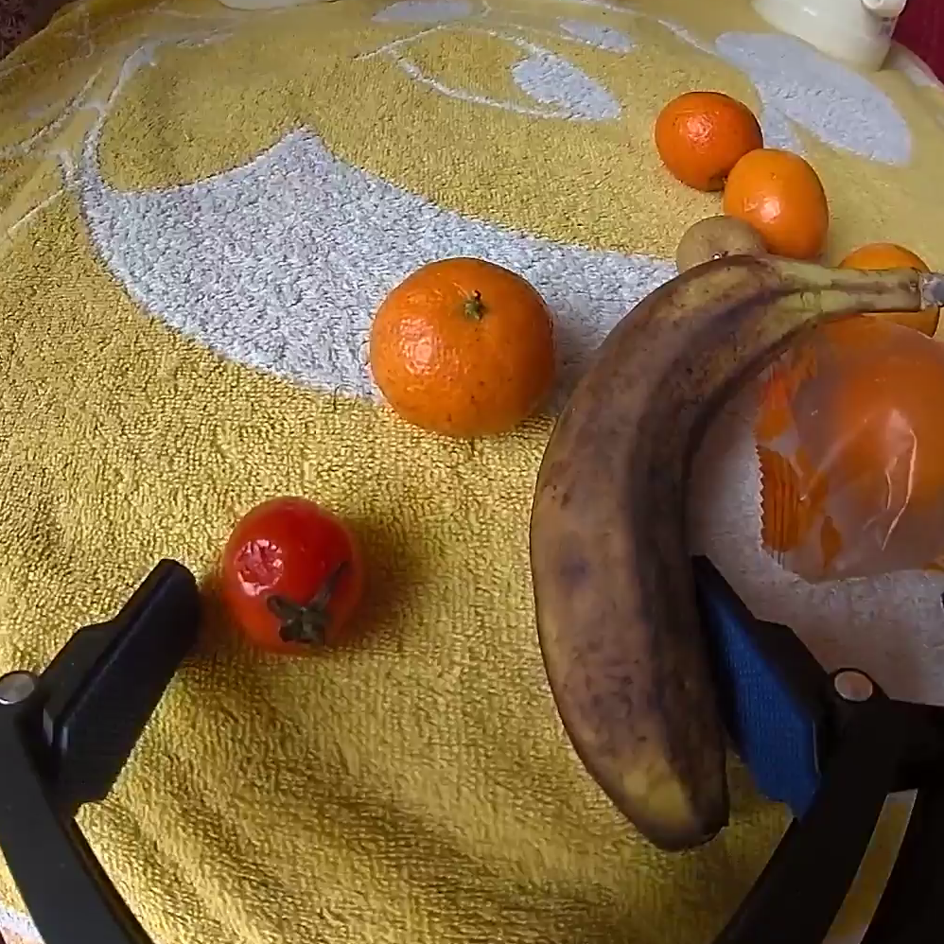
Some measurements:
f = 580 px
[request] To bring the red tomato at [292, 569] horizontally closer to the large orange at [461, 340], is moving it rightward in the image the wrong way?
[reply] no
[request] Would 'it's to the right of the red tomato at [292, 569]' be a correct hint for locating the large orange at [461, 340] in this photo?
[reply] yes
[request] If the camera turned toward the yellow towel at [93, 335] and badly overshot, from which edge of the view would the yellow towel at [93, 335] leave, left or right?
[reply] right
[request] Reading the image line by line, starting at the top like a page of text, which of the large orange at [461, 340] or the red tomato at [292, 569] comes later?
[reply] the red tomato
